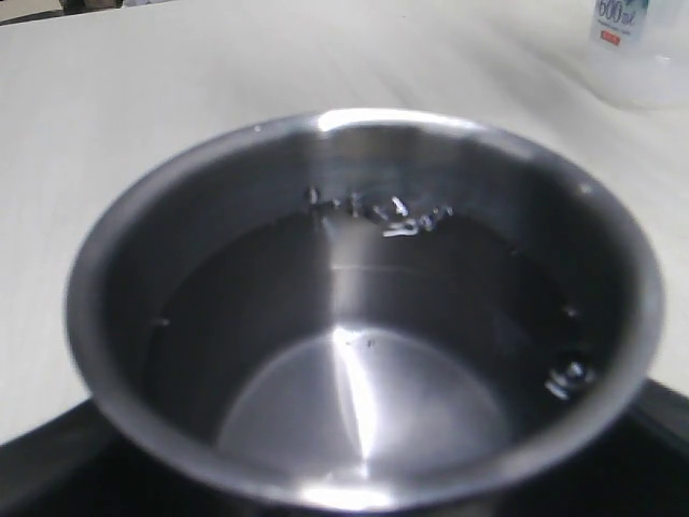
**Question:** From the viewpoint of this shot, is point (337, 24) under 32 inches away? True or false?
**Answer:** True.

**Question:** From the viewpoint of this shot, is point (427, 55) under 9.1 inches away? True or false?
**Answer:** False.

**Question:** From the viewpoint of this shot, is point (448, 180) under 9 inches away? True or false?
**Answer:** True.

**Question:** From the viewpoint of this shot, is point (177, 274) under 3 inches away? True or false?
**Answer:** False.

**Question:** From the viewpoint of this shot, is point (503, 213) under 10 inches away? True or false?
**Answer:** True.

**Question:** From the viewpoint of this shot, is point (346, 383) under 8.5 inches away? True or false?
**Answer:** True.

